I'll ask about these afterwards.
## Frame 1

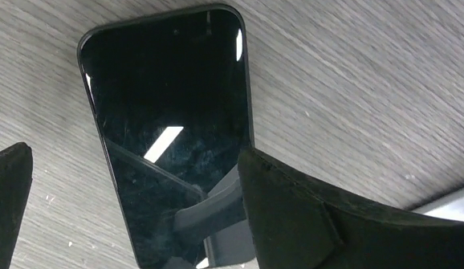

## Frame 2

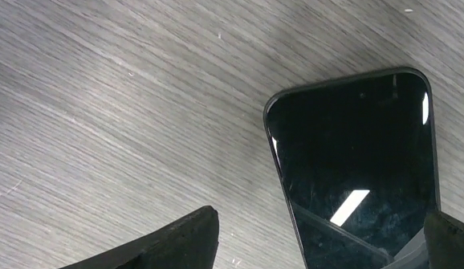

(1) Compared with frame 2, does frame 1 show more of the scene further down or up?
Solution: down
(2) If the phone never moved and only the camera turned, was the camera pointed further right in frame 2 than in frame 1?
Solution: no
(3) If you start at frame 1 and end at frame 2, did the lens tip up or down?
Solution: up
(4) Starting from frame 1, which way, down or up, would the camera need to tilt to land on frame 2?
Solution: up
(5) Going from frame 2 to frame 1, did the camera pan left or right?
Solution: right
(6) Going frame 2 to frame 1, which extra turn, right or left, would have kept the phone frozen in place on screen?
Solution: left
